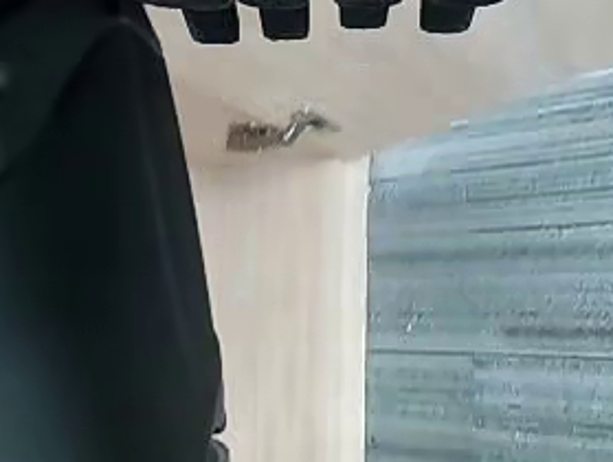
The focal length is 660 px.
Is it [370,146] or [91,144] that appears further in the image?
[370,146]

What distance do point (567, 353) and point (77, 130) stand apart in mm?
623

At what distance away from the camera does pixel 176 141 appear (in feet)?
0.218

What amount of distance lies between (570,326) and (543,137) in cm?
18.2

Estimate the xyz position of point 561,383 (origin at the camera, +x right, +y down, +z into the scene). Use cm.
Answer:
(23.1, 13.8, 60.7)

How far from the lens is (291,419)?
2.295 feet

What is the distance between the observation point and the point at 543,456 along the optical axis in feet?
2.000

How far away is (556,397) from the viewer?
60.8cm

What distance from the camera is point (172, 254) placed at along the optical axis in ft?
0.204

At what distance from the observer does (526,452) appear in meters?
0.619

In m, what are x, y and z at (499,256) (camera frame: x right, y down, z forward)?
(0.191, 0.024, 0.652)

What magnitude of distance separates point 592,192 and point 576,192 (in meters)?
0.014

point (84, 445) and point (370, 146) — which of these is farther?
point (370, 146)

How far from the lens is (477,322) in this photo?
0.657 m

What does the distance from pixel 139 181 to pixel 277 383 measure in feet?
2.191

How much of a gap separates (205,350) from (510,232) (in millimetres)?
614

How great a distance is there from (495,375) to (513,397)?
0.081 ft

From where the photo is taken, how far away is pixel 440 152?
0.700 metres

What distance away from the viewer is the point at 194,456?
0.070m

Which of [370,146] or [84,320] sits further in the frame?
[370,146]

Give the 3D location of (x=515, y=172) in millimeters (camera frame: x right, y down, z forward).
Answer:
(208, -59, 652)
